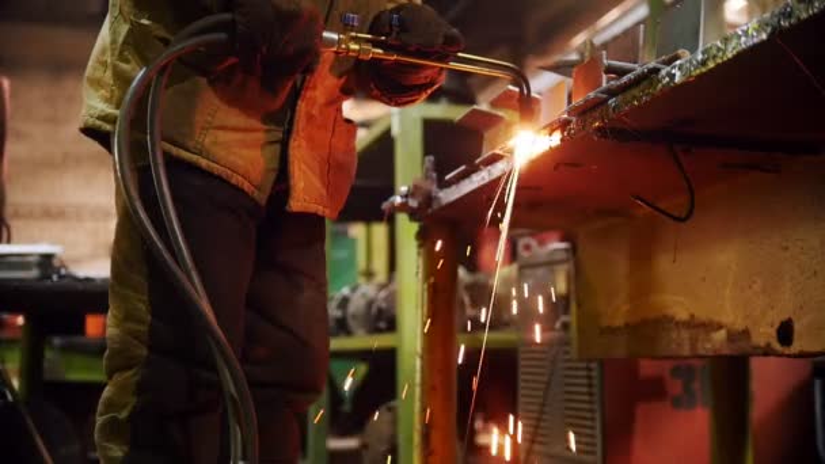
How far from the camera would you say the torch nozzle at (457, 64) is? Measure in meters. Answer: 2.20
